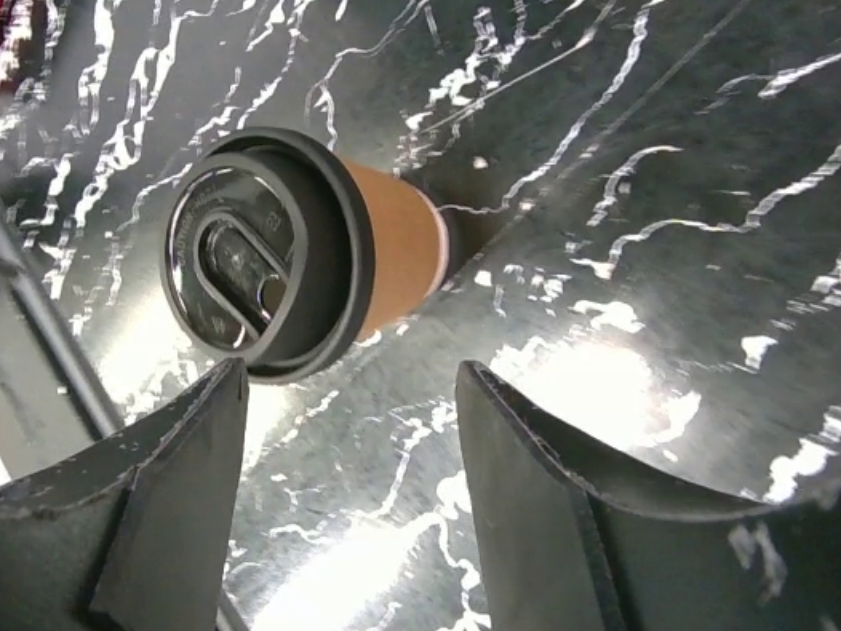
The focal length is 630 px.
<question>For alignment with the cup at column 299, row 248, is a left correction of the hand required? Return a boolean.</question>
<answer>True</answer>
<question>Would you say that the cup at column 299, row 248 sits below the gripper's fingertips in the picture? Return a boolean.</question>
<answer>False</answer>
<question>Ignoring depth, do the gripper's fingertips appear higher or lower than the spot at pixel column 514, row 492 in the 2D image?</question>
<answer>Higher</answer>
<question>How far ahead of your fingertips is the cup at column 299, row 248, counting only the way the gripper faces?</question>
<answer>~5.0 cm</answer>
